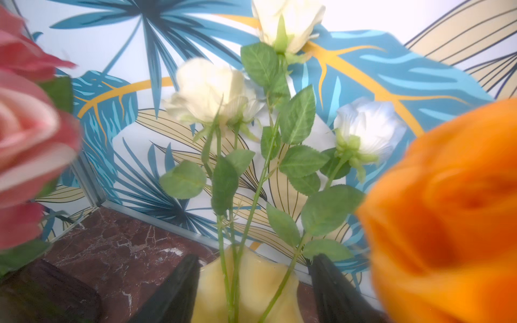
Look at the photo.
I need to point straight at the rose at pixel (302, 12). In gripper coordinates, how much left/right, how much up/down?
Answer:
0.049 metres to the right; 0.131 metres up
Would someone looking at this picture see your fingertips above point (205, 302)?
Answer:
yes
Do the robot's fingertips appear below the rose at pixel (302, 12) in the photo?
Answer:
yes
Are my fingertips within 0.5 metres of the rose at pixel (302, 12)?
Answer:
yes
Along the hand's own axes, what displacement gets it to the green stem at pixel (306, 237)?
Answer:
0.055 metres to the right; 0.070 metres down; 0.078 metres forward
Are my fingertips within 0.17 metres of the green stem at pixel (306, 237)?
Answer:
yes
